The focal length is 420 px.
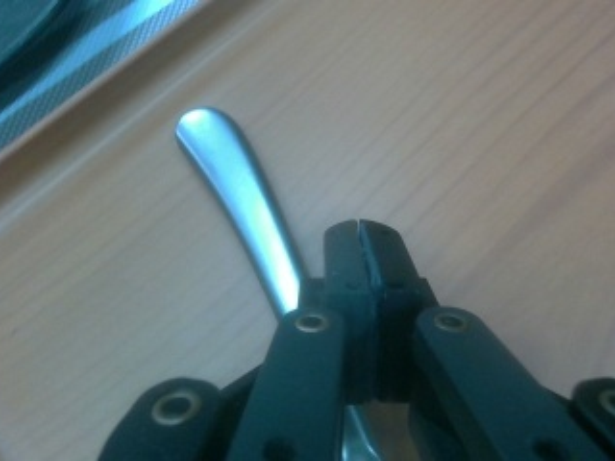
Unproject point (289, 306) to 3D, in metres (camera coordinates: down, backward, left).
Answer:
(0.017, -0.096, 0.004)

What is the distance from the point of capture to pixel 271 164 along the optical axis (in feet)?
0.414

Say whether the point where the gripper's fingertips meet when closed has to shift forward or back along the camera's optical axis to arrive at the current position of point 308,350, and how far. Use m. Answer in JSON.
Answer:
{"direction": "back", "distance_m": 0.049}

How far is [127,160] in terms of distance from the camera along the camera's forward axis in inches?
5.05

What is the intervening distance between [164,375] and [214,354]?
0.013m

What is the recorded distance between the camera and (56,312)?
4.44 inches

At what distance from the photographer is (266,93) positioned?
13.6 centimetres

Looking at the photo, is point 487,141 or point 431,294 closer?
point 431,294

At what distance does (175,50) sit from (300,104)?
46 mm

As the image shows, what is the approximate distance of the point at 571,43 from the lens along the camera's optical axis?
0.139 meters

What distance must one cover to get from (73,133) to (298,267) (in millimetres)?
86

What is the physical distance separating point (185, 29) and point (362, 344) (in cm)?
11.8

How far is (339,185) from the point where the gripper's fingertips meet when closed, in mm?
23

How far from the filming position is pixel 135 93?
134 millimetres

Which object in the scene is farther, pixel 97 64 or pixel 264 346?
pixel 97 64

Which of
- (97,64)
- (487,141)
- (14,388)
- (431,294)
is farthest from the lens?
(97,64)

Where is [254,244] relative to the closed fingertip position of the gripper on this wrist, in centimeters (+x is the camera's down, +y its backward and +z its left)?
(-0.3, 0.1, 2.7)

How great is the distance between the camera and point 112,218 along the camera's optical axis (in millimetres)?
122

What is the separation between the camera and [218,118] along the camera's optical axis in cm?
12.8

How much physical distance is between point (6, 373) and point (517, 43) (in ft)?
0.599

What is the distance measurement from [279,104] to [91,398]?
9.9cm

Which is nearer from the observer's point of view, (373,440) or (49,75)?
(373,440)

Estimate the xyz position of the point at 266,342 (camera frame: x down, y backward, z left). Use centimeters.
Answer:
(2.9, -10.8, 1.1)

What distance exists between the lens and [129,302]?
4.45 inches

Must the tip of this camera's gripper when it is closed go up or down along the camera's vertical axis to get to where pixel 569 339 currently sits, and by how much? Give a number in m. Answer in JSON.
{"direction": "down", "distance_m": 0.021}

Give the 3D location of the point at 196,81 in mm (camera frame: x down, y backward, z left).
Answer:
(-49, -138, 37)

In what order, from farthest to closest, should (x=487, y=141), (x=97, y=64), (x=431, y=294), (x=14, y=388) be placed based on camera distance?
(x=97, y=64)
(x=487, y=141)
(x=14, y=388)
(x=431, y=294)
